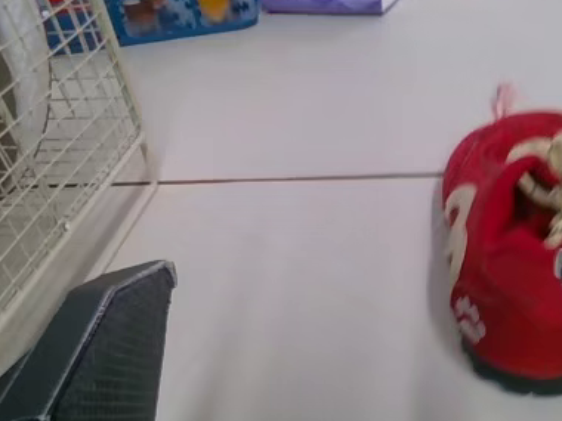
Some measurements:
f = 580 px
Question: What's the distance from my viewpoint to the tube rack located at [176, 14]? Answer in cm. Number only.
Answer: 53.3

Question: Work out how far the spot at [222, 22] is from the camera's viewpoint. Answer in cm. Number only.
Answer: 53.1

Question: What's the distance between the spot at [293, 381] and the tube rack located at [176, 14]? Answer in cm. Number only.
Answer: 41.1

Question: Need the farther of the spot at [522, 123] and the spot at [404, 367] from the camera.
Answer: spot at [522, 123]

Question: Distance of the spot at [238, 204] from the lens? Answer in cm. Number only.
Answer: 31.0

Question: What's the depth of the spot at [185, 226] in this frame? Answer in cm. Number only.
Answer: 30.2

